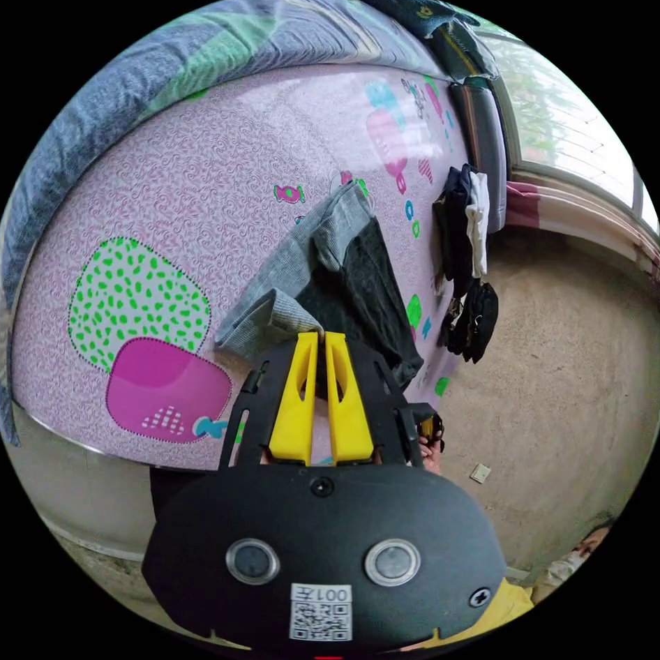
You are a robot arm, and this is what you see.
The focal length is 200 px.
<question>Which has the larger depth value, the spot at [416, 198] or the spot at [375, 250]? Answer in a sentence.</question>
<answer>Of the spot at [416, 198] and the spot at [375, 250], the camera is farther from the spot at [416, 198].</answer>
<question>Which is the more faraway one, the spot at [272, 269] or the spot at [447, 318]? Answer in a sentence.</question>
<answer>Between the spot at [447, 318] and the spot at [272, 269], the one that lies farther from the camera is the spot at [447, 318].</answer>
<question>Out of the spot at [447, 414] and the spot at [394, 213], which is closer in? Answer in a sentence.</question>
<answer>Checking the spot at [447, 414] against the spot at [394, 213], the one with less depth is the spot at [394, 213].</answer>
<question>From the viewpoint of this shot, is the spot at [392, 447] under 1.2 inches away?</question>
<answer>No</answer>
